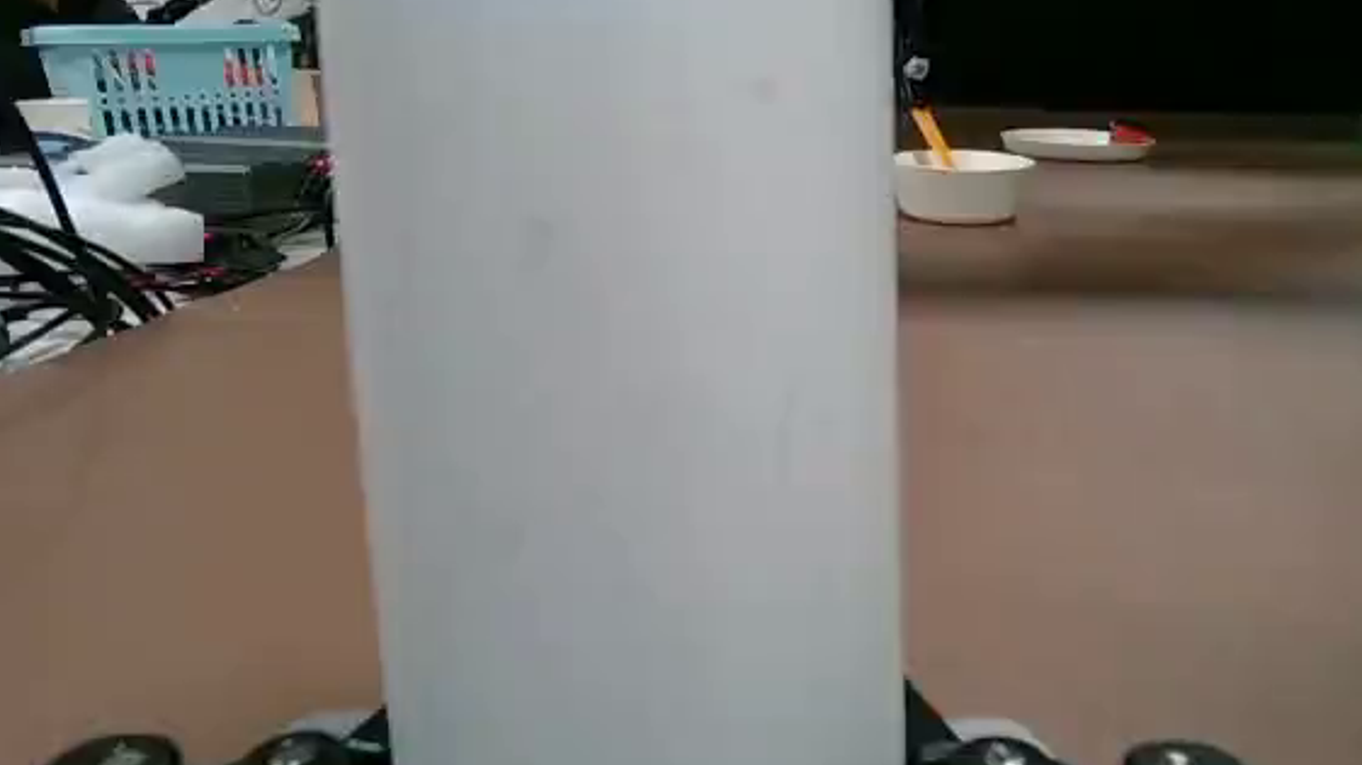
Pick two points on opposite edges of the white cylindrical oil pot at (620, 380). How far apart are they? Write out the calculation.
Real size ≈ 5.3 cm
Edge pixels: (350, 334), (894, 322)
Size in the image = √((894 − 350)² + (334 − 322)²) = 544 px
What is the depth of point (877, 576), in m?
0.098
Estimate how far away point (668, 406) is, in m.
0.081
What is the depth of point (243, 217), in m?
0.709
